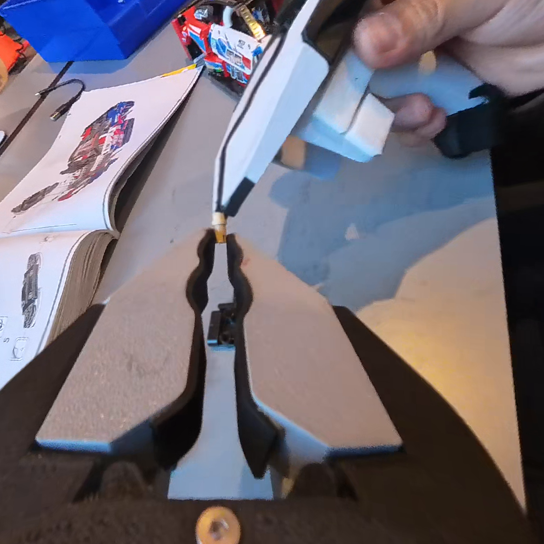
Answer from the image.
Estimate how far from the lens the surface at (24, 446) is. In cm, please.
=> 5.8 centimeters.
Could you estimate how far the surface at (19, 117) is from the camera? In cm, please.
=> 55.0 centimeters.
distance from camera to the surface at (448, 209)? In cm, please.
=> 23.5 centimeters.
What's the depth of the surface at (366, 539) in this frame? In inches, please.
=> 2.0 inches.
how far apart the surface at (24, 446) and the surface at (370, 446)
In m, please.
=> 0.059 meters.
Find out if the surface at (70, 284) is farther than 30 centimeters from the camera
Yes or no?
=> No.
